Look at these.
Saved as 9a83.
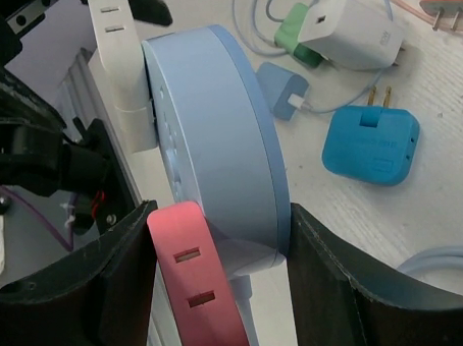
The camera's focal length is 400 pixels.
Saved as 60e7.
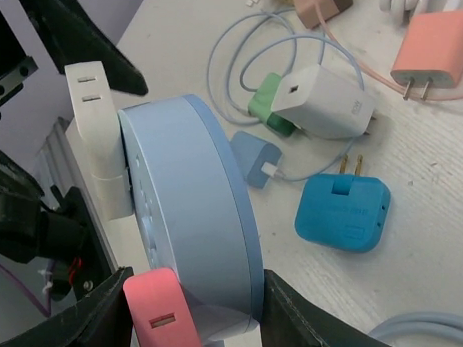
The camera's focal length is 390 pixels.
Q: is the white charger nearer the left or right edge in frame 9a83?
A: right
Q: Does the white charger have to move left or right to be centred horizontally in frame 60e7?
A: left
